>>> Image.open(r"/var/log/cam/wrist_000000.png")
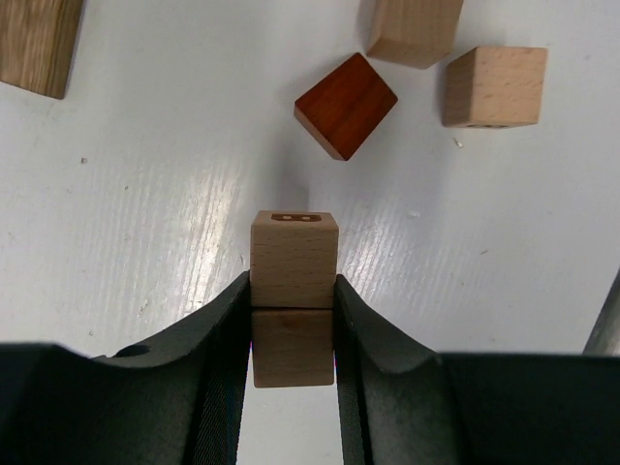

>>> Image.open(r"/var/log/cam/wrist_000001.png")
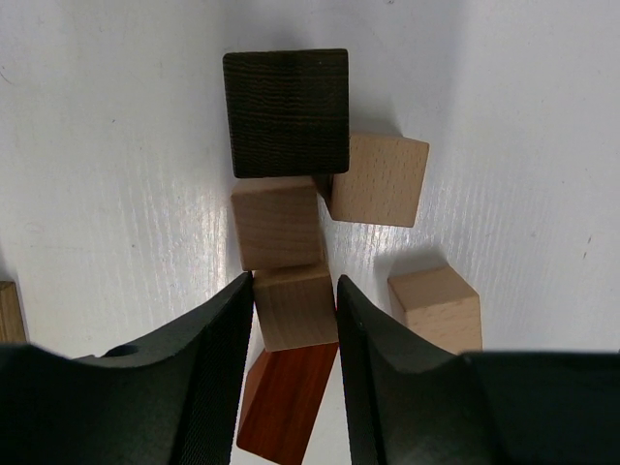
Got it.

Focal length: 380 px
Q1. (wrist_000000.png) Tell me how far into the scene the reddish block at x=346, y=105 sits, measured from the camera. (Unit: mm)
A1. 157 mm.

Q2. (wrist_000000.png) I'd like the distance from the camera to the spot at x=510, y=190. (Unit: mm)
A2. 190 mm.

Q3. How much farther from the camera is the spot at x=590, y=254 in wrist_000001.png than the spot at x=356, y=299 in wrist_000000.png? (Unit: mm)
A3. 61 mm.

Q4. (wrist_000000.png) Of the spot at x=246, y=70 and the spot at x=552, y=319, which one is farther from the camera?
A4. The spot at x=552, y=319.

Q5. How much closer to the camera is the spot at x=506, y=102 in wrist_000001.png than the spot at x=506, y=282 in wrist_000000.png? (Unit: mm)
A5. 51 mm.

